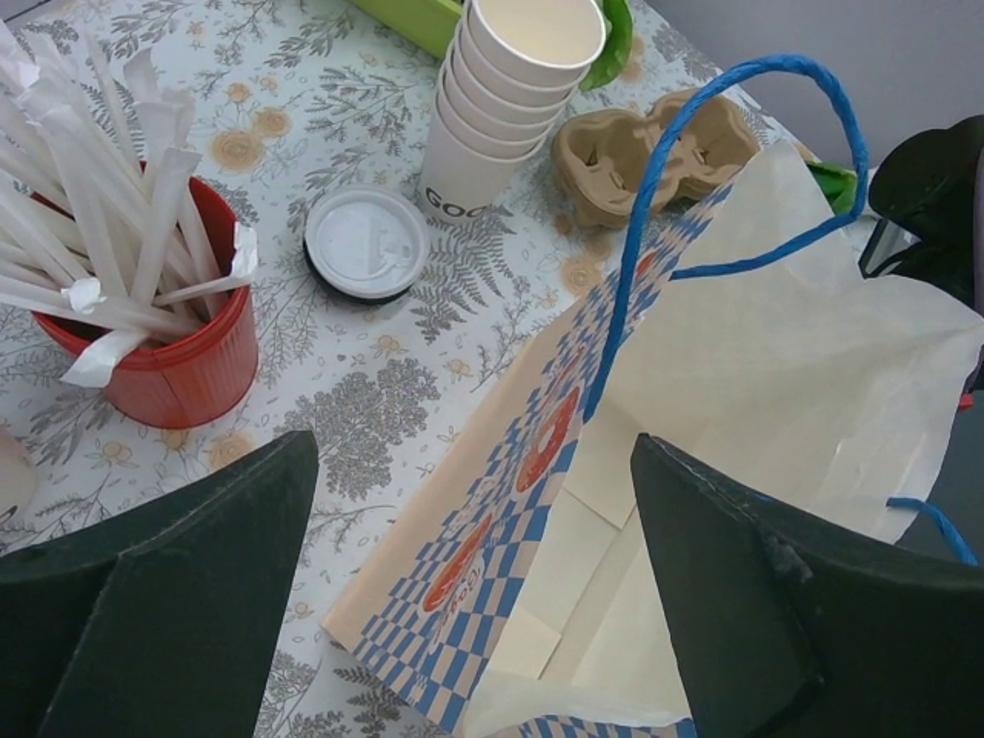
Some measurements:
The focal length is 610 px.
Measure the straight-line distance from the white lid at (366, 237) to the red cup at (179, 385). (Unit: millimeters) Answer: around 194mm
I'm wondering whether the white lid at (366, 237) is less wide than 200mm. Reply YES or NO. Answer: YES
